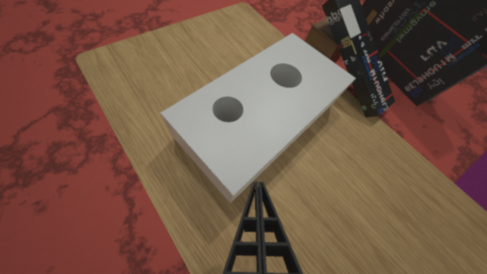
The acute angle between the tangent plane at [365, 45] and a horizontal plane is 29°.
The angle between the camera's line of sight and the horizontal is 63°.
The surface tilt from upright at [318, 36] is 1°.
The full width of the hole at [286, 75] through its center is 0.040 m.
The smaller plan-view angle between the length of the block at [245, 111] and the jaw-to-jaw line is 45°.
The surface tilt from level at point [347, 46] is 89°.
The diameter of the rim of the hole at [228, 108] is 0.033 m.
